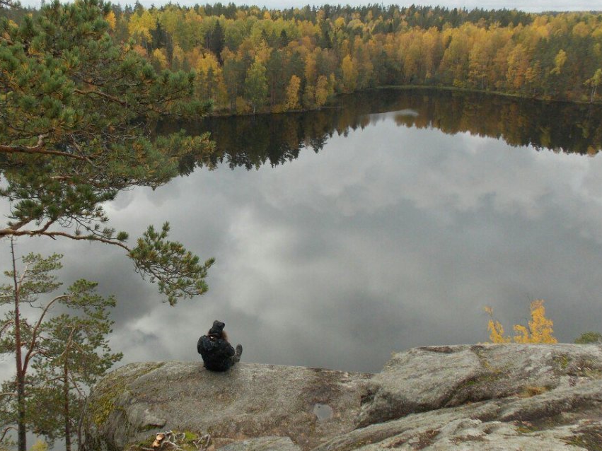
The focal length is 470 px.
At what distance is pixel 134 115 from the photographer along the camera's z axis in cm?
878

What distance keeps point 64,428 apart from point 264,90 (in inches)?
2723

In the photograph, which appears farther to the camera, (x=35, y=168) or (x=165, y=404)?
(x=165, y=404)

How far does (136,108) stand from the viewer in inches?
336

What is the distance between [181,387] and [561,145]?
72.4m

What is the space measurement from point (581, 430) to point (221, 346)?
9365mm

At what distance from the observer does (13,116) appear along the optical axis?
6557mm

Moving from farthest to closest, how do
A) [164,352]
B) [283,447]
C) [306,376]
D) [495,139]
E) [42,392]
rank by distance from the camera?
[495,139] → [164,352] → [42,392] → [306,376] → [283,447]

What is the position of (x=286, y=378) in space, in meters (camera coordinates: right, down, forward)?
(-0.43, 4.33, 13.10)

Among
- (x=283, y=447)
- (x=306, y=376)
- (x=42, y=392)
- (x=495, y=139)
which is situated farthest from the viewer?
(x=495, y=139)

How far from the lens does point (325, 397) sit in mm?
12289

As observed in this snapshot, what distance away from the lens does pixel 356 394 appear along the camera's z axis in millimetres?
12405

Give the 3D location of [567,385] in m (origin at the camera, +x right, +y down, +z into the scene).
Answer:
(3.97, 2.40, 7.29)

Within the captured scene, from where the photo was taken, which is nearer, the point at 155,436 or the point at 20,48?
the point at 20,48

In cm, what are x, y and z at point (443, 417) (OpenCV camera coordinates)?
(200, 273, 675)

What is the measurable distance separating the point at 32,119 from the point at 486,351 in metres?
9.03

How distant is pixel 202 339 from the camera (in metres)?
13.1

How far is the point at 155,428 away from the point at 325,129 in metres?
72.4

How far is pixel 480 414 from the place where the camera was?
6440mm

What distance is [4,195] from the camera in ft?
28.6

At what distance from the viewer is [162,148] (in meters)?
9.08

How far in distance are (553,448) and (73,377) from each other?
1733 cm
